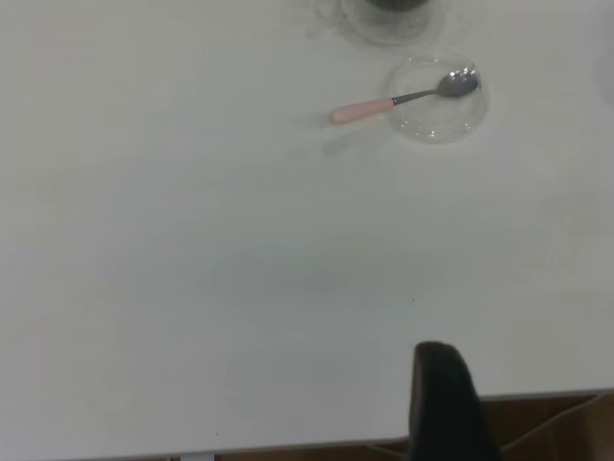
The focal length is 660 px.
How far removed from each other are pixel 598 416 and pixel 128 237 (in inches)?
49.83

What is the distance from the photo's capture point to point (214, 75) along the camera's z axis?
58.0 cm

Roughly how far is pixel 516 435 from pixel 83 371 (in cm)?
119.0

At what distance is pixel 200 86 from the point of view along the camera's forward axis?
575mm

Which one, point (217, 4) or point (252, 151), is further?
point (217, 4)

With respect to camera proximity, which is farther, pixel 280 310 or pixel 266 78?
pixel 266 78

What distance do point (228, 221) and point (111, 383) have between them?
147 millimetres

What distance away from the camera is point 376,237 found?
0.506 meters

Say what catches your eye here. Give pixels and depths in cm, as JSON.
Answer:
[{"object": "lid", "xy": [440, 128], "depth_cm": 54.6}, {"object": "spoon", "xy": [391, 103], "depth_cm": 55.8}, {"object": "coffee cup", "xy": [396, 4], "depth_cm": 54.6}]

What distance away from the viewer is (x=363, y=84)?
57.0 centimetres

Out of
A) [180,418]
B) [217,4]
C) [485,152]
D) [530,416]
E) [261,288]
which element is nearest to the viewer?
[180,418]

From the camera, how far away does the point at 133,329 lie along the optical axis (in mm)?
480

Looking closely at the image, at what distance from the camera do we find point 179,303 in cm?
48.8

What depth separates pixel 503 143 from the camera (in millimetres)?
538

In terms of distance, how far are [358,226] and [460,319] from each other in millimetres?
104

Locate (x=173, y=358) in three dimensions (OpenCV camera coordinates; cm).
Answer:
(-9.4, 9.1, 46.9)

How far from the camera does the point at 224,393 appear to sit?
457mm

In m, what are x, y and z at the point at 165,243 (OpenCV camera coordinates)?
(-0.109, 0.010, 0.510)
